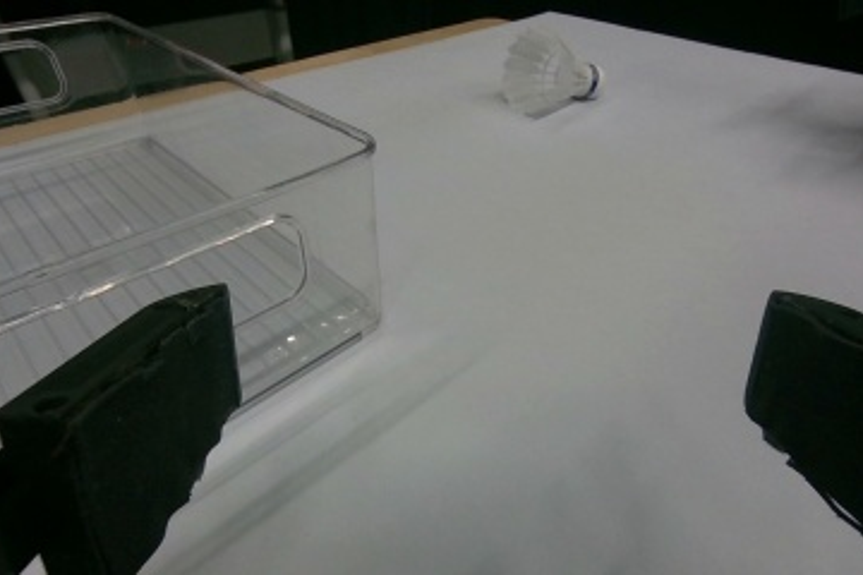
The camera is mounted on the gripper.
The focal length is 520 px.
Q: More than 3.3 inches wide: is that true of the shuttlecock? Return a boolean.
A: False
